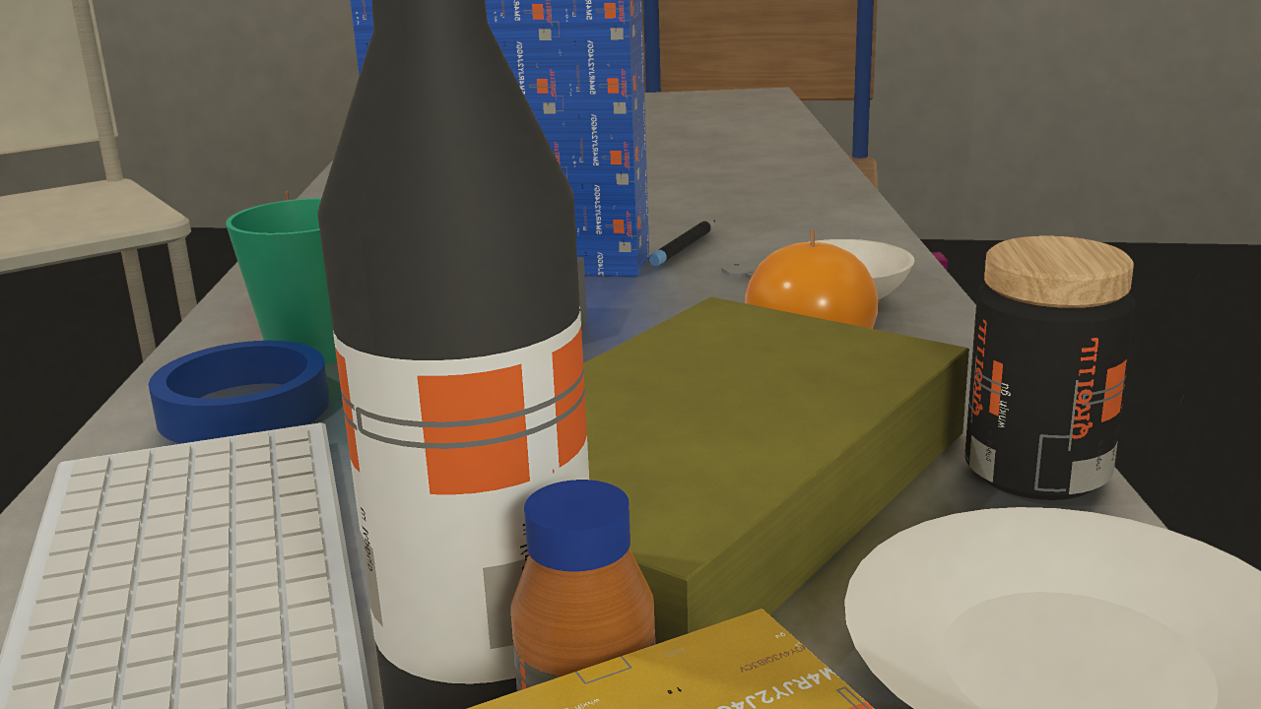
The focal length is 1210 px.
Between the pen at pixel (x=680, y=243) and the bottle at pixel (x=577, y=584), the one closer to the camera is the bottle.
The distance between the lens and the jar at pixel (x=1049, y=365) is 52.7 centimetres.
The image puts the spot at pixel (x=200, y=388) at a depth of 70.2 centimetres.
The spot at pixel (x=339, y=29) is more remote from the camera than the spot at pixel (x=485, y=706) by 304.6 centimetres.
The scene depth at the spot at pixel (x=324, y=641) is 44.4 centimetres.
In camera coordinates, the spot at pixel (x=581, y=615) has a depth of 33.8 centimetres.
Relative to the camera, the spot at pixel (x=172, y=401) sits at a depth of 63.8 centimetres.
